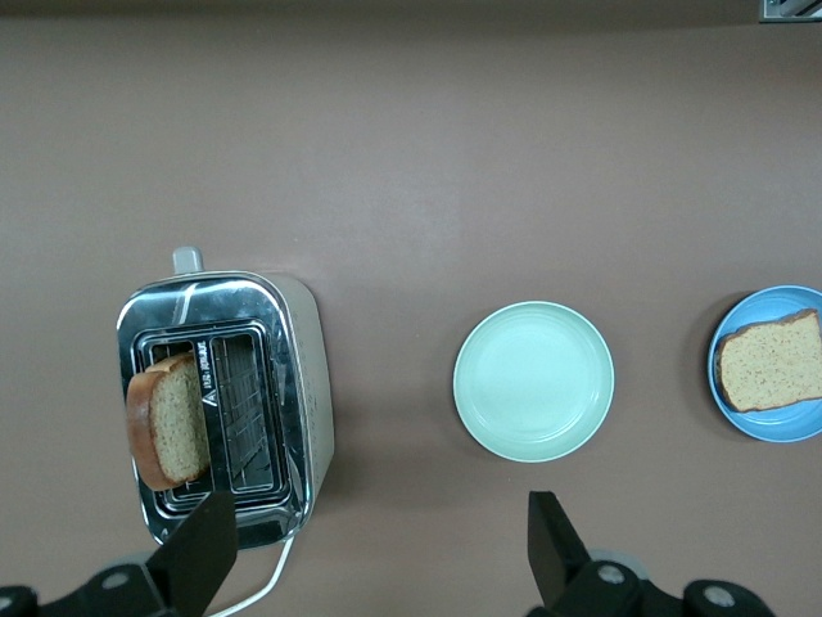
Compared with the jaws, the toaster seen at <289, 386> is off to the left.
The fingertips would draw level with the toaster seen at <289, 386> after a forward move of 26.8cm.
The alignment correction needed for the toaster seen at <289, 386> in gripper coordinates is 10.0cm to the left and 2.4cm down.
